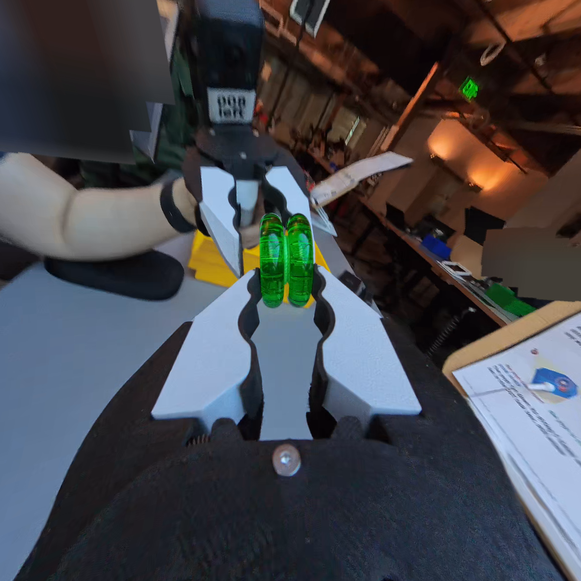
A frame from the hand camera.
What's the z-distance of the spot at pixel column 423, row 18 from the camera? (in feet) Roughly is fine. Answer in JSON.
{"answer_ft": 12}
Please tell me the depth of the spot at pixel column 19, row 291 as seen from the camera. (in feet) Roughly is fine. Answer in JSON.
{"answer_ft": 1}
Range to the spot at pixel column 277, row 35? (in feet) Roughly is fine. Answer in JSON.
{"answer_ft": 15}
What depth would a depth sensor at the camera report for the spot at pixel column 476, row 94? (in feet) Roughly is fine. Answer in JSON.
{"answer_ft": 14}
Need depth of the spot at pixel column 287, row 313 from the camera. (in feet) Roughly is fine. Answer in JSON.
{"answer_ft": 2}
